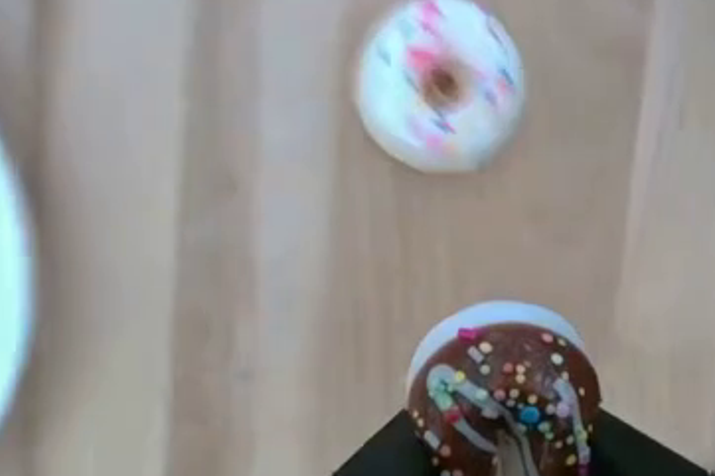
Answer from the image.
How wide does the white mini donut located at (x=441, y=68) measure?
About 48 millimetres
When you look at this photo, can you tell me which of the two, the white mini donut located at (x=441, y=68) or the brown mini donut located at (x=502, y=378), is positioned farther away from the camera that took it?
The white mini donut
